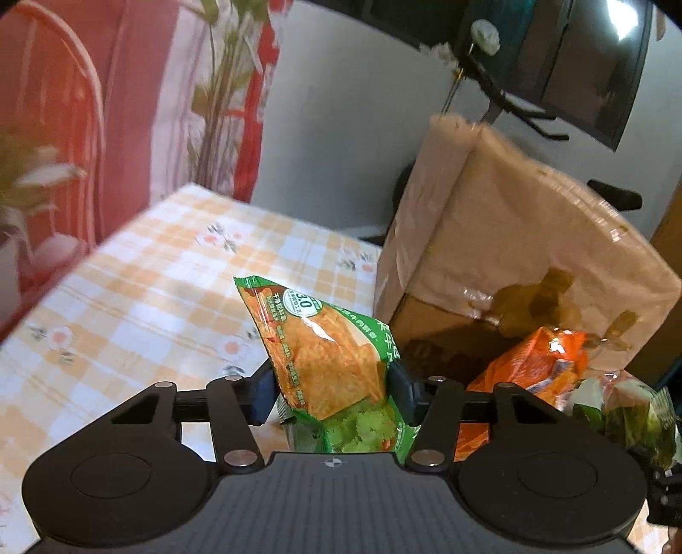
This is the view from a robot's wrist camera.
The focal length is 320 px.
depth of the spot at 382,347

Looking through the camera, the spot at 382,347 is about 14 cm away.

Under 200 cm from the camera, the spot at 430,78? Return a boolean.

true

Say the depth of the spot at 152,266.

From where the picture was taken, the spot at 152,266 is about 31 cm away.

